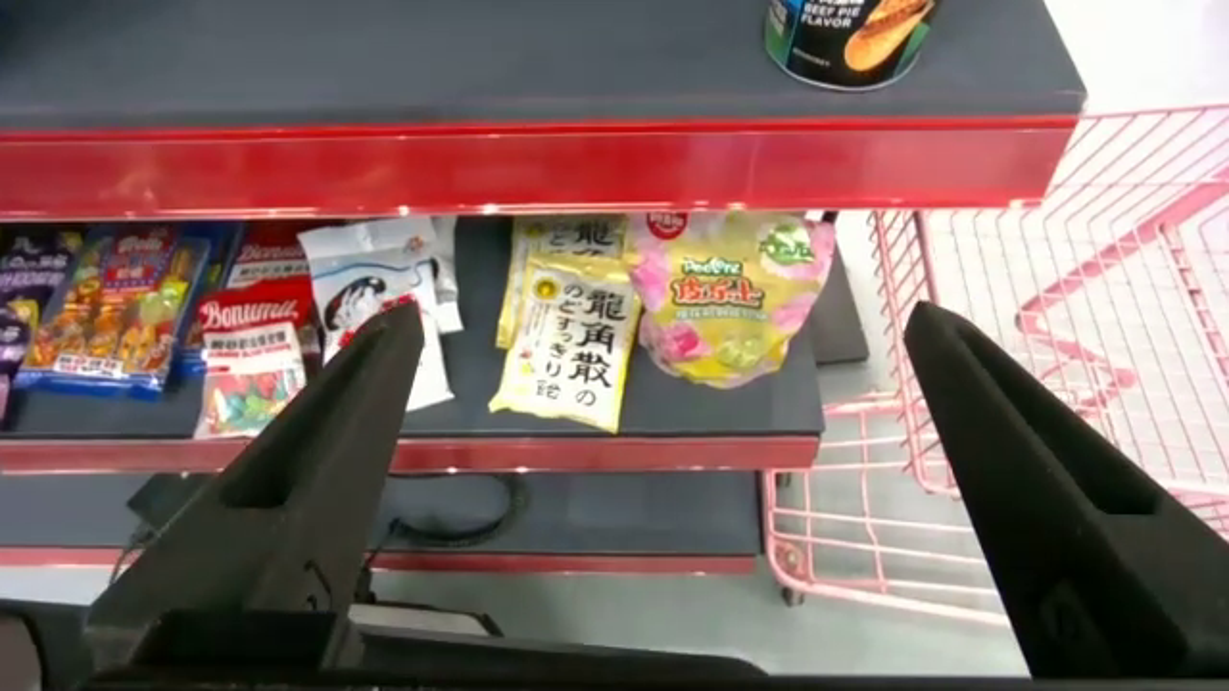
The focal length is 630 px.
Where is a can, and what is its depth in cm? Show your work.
Location: (842, 45)
Edge pixels: (767, 45), (920, 45)
Apparent size = 920 - 767 = 153 px
True size ~ 5.9 cm
Distance = focal length * true size / apparent size = 630 * 5.9 / 153 = 24.3 cm
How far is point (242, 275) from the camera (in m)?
0.710
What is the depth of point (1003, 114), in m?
0.254
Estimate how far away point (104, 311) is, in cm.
68.3
